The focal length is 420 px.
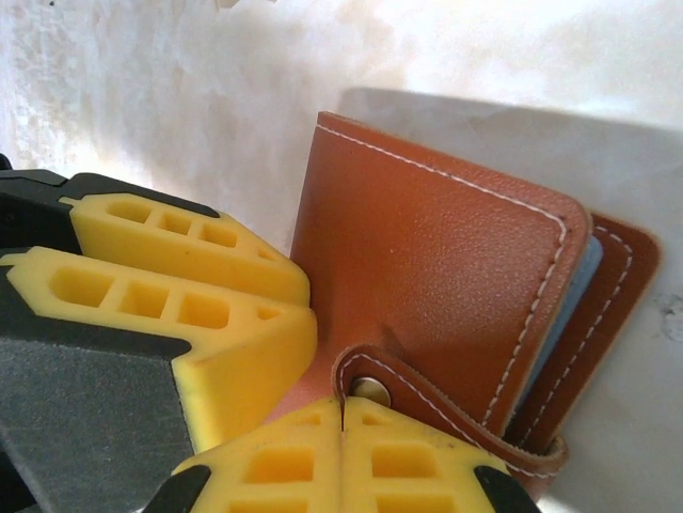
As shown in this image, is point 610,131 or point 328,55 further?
point 328,55

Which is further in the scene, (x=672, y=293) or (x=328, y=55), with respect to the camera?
(x=328, y=55)

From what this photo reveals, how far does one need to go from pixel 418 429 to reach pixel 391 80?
0.080m

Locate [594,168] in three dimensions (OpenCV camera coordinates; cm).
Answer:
(4.6, -1.7, 7.6)

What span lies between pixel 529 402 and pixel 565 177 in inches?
1.69

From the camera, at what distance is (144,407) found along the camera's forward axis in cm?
7.6

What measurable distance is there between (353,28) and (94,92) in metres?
0.213

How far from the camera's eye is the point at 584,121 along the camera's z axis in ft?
0.250

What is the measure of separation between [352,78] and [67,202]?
0.078 m

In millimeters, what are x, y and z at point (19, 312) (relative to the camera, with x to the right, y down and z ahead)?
(-54, 9, 69)

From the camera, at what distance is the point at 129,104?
0.714 ft

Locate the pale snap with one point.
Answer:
(371, 390)

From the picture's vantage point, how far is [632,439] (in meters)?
0.076

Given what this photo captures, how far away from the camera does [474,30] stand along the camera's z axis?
3.48 inches

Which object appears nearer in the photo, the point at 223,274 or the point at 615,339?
the point at 615,339

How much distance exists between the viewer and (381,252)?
0.094 m

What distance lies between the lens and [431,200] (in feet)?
0.271

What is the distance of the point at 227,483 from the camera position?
0.059 meters
